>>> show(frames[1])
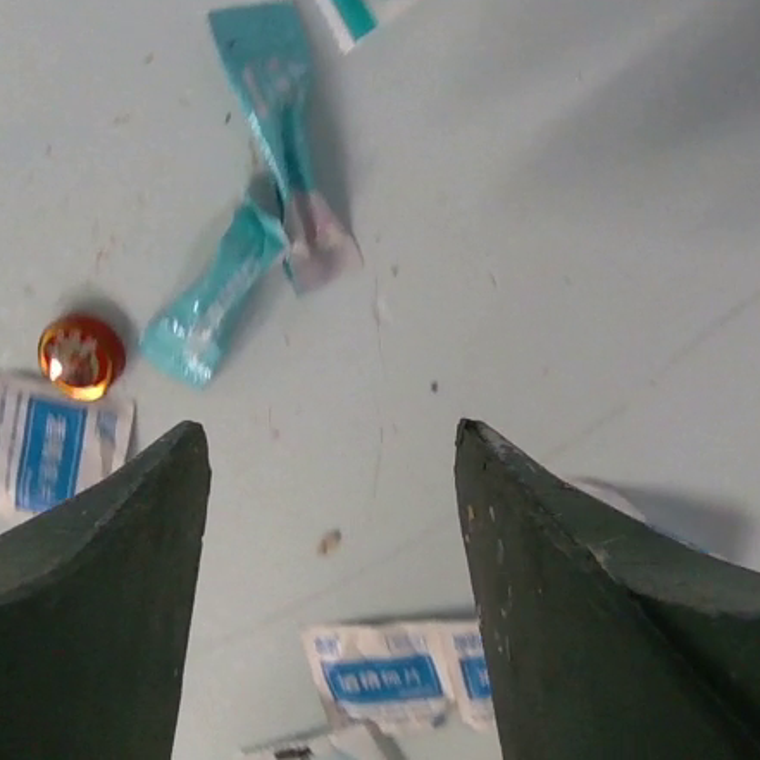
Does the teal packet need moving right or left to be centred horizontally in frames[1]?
right

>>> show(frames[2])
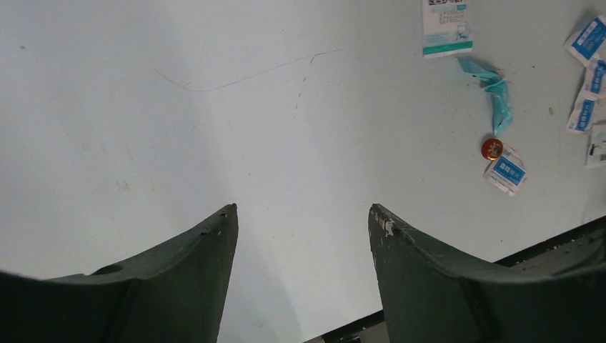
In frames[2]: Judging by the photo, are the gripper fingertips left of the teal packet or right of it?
left

